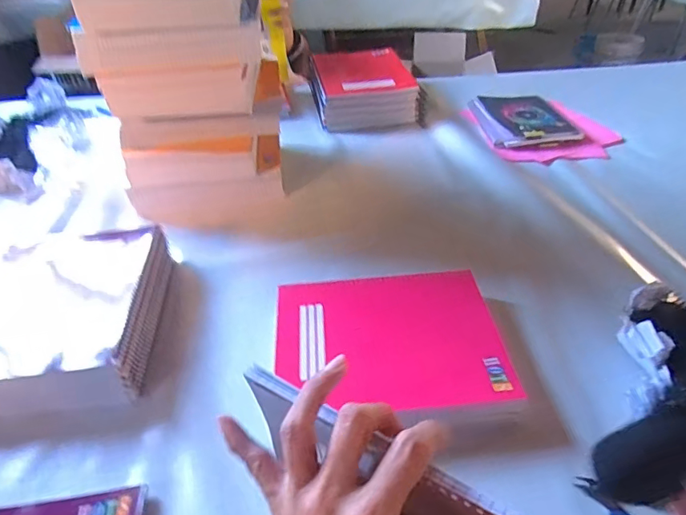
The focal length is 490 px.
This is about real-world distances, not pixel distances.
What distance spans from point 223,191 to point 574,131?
66.8 centimetres

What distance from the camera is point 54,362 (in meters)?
0.567

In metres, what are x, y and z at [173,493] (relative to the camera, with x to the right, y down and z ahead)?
(-0.156, 0.218, 0.453)

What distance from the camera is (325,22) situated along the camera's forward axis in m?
2.149

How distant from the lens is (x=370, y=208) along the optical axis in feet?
2.677

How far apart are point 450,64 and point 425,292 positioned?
1870mm

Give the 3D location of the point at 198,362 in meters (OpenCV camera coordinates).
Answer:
(-0.169, 0.124, 0.576)

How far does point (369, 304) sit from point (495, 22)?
7.193 ft

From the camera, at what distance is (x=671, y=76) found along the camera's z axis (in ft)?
3.598

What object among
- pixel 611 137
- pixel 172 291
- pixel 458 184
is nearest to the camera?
pixel 172 291

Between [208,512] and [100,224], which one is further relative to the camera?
[100,224]

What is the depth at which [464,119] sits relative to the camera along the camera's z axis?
1016 mm

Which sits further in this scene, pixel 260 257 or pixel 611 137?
pixel 611 137

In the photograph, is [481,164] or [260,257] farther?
[481,164]

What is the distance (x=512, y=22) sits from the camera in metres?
2.262

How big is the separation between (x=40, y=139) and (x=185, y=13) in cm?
38.6

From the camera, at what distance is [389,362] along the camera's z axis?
53.1 centimetres

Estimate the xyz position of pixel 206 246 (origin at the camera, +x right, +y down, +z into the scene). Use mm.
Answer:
(-216, -17, 777)

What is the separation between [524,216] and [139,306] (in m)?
0.570

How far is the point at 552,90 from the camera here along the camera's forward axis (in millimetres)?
1301

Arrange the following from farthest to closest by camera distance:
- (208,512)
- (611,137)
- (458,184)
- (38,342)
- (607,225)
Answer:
(611,137)
(458,184)
(607,225)
(38,342)
(208,512)

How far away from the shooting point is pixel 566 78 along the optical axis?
49.43 inches

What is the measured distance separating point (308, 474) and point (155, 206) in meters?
0.641
